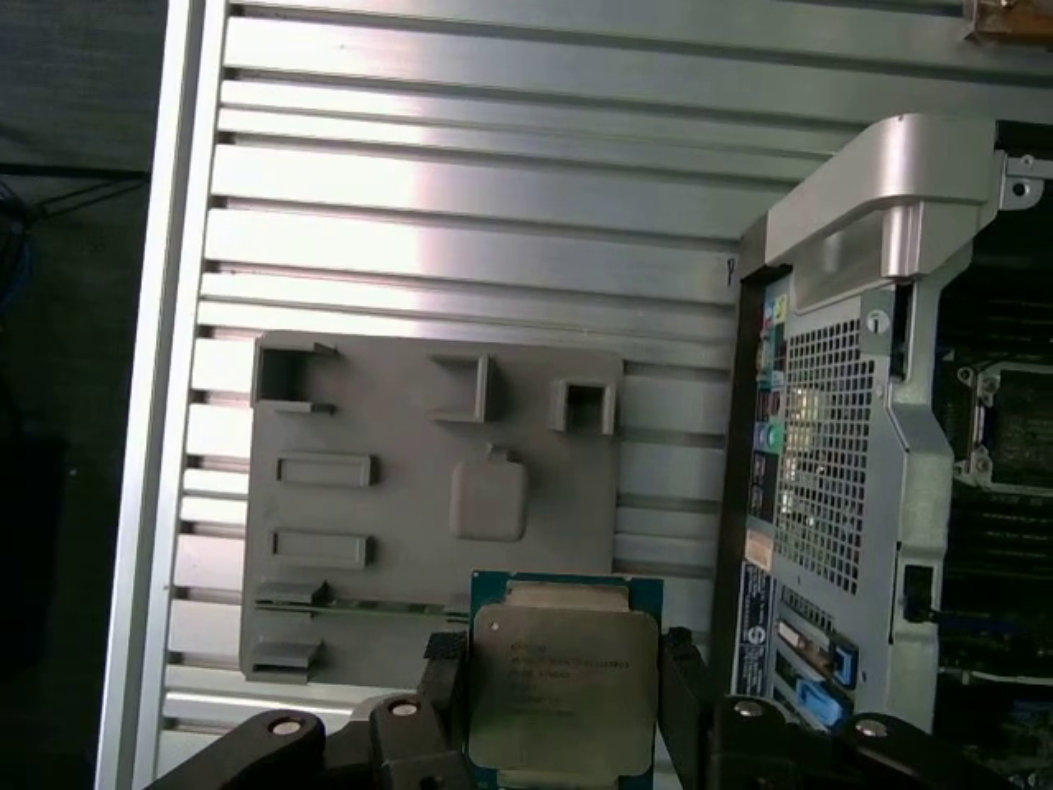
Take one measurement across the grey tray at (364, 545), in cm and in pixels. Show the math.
Physical size ≈ 21.6 cm
Opposite edges: (249, 504), (612, 521)
Size in pixels = √((612 - 249)² + (521 - 504)²) = 363 px
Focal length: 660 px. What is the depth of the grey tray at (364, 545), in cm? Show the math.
Depth = focal length · physical size / size in pixels = 660 · 21.6 / 363 = 39.3 cm
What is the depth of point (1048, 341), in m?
0.37
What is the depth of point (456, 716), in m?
0.13
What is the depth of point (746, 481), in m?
0.38
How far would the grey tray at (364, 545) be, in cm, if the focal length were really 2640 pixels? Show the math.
Depth = focal length · physical size / size in pixels = 2640 · 21.6 / 363 = 157.1 cm
